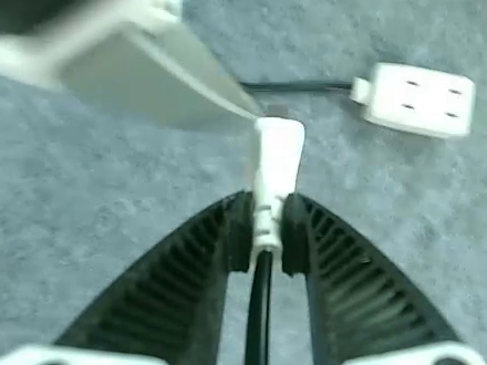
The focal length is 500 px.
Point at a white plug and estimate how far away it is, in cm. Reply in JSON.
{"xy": [423, 101], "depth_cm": 23.7}
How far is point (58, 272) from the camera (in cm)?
21.8
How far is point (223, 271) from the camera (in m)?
0.107
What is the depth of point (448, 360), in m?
0.078
